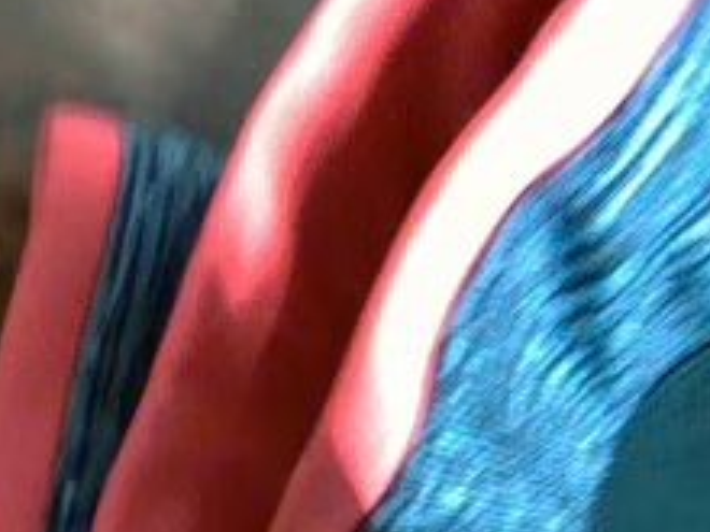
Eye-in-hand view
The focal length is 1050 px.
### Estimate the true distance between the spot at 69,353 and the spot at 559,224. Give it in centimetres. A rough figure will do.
~6 centimetres

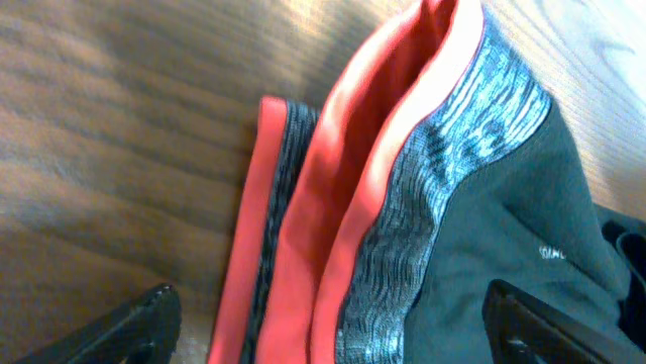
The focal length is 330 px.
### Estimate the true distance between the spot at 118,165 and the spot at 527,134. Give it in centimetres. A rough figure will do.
~13 centimetres

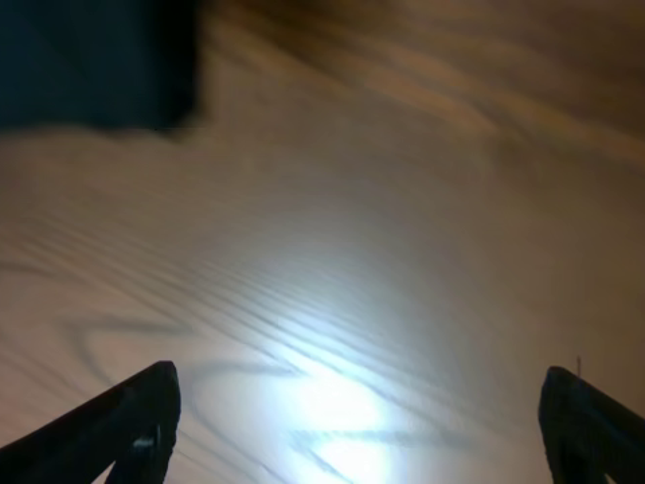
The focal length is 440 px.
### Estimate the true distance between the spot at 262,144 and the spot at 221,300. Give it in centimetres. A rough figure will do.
~11 centimetres

